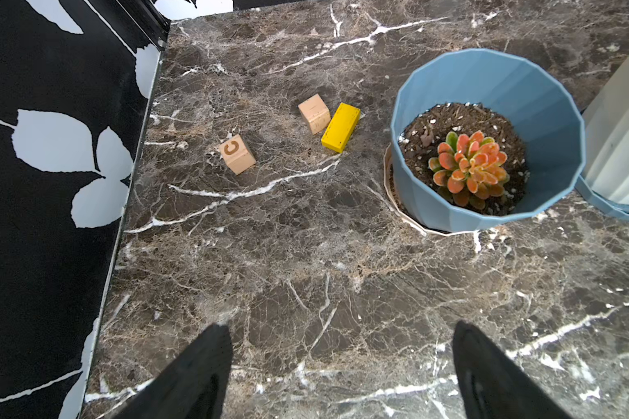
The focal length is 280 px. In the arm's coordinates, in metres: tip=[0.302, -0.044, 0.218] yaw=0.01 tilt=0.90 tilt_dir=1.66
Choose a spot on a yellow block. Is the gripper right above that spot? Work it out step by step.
Yellow block: at (340, 127)
Spot straight below the gripper: (360, 321)
Gap right in the picture ≈ -0.018 m
Gap up in the picture ≈ 0.207 m
Picture right, in the arm's axes = (cos(yaw), sin(yaw)) = (cos(0.01), sin(0.01)) = (1.000, 0.010)
Picture up, in the arm's axes = (-sin(yaw), cos(yaw)) = (-0.010, 1.000)
Move = gap right * picture right + gap up * picture up = -0.018 * (1.000, 0.010) + 0.207 * (-0.010, 1.000) = (-0.020, 0.207) m
Goal = tip + move = (0.302, -0.044) + (-0.020, 0.207) = (0.282, 0.163) m
Length of the move = sqrt((-0.020)^2 + 0.207^2) = 0.208 m
Lined up (within 0.02 m)? 0.208 >= 0.02, so no
